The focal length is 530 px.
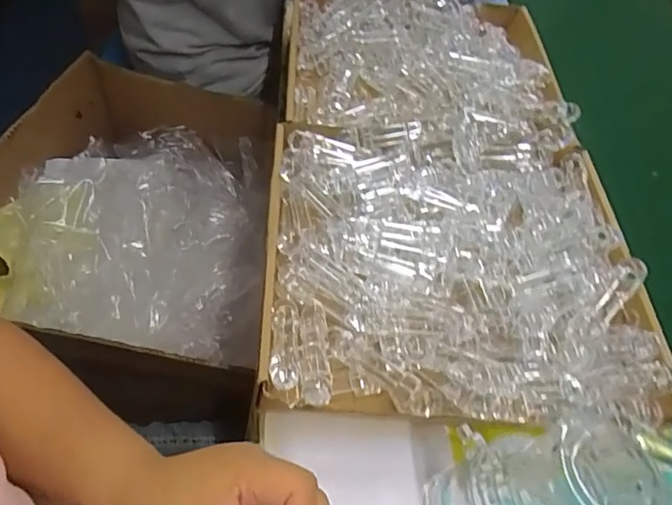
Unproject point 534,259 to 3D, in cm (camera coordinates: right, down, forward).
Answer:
(16.0, 0.5, 45.5)

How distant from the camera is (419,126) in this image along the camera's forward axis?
1.737 feet

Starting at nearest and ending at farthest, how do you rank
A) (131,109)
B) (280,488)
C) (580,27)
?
(280,488)
(131,109)
(580,27)

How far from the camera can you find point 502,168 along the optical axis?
1.742ft

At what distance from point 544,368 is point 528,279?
0.07m

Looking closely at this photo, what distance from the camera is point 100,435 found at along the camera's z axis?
31.6cm

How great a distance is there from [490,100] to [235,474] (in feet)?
1.62

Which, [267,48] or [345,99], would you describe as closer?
[345,99]

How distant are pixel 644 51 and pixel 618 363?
98.2 cm

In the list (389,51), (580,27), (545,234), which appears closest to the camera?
(545,234)

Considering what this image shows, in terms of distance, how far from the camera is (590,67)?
3.980ft

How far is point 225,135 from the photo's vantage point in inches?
32.95

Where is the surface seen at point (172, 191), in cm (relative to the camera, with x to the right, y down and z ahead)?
(-25.5, -9.5, 80.0)

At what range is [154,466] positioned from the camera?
11.54 inches

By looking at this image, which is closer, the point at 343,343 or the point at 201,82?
the point at 343,343

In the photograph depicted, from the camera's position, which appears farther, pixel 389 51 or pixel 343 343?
pixel 389 51

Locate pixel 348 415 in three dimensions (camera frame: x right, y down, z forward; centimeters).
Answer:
(0.8, 12.9, 43.5)

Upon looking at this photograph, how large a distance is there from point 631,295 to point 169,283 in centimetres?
52.3

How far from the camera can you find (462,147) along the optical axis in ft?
1.67

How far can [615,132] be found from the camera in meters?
1.24

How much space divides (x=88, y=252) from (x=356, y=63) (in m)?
0.44

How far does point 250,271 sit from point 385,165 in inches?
12.06

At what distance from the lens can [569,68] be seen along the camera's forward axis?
4.059 feet
